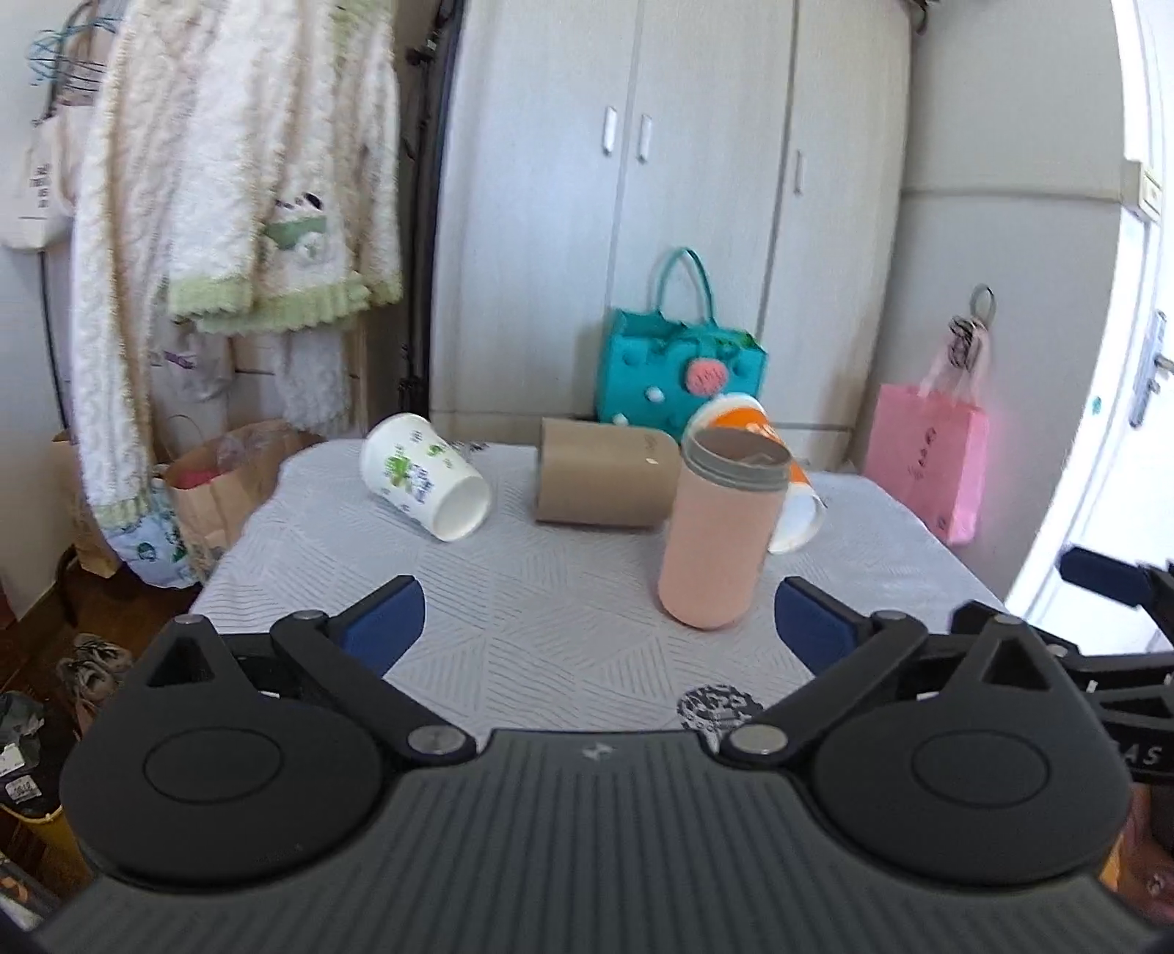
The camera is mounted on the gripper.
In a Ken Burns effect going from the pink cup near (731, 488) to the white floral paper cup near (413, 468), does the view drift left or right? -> Left.
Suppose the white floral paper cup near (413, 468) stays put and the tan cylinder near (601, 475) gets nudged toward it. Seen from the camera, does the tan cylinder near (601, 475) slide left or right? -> Left.
